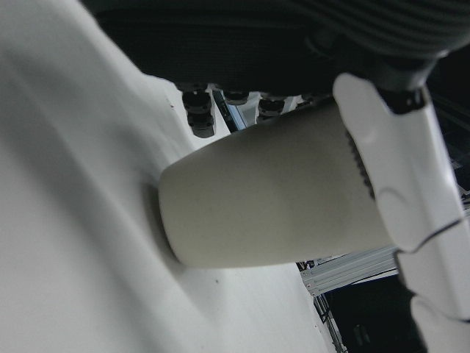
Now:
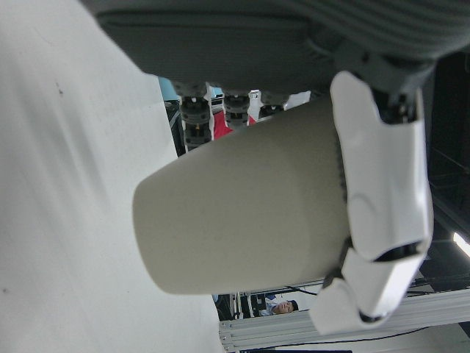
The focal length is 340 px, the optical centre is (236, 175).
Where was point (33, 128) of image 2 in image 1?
[174, 144]
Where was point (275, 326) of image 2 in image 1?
[352, 263]
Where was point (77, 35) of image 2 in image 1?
hidden
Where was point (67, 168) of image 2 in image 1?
hidden
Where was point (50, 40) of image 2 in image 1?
hidden
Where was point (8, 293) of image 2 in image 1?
[217, 283]
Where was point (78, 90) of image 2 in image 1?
[175, 98]
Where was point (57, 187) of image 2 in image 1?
hidden
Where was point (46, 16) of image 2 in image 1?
hidden
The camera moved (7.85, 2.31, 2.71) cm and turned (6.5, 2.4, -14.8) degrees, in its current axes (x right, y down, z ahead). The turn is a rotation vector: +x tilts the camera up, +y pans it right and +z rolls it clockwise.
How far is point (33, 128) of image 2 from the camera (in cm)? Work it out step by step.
Same point in image 1: (174, 144)
Lens distortion: small
Corrected for the turn = (174, 144) rotated by (-6.5, -2.4, 14.8) degrees = (165, 165)
Parallax in x = 165 - 33 = 132 px
Pixels from centre = 165 - 236 = -71 px
Depth = (focal length × move right - pixels from centre × move ahead) / parallax = (340 × 7.85 - (-71) × 2.71) / 132 = (2669 - (-192.41)) / 132 = 2861.41 / 132 = 21.7 cm
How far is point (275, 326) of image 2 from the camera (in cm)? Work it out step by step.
Same point in image 1: (352, 263)
Lens distortion: small
Corrected for the turn = (352, 263) rotated by (-6.5, -2.4, 14.8) degrees = (309, 330)
Parallax in x = 309 - 275 = 34 px
Pixels from centre = 309 - 236 = 73 px
Depth = (focal length × move right - pixels from centre × move ahead) / parallax = (340 × 7.85 - 73 × 2.71) / 34 = (2669 - 197.83) / 34 = 2471.17 / 34 = 72.7 cm
